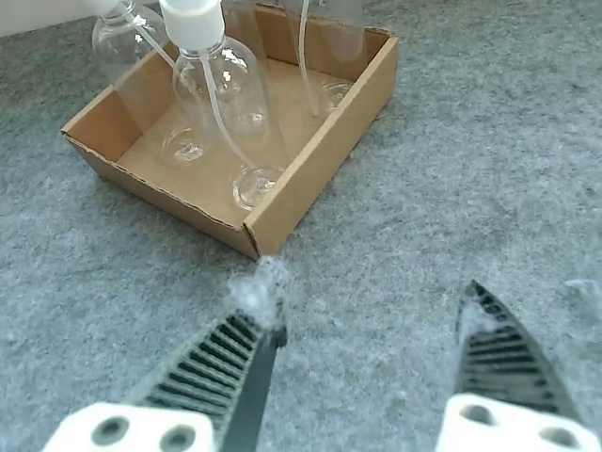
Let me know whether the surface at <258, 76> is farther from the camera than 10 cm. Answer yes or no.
yes
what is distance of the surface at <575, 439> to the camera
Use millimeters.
66 mm
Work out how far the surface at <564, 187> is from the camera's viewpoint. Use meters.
0.224 m
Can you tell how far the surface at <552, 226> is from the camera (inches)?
8.4 in
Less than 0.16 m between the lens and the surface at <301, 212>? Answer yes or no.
no
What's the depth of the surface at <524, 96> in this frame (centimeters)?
26.2 cm
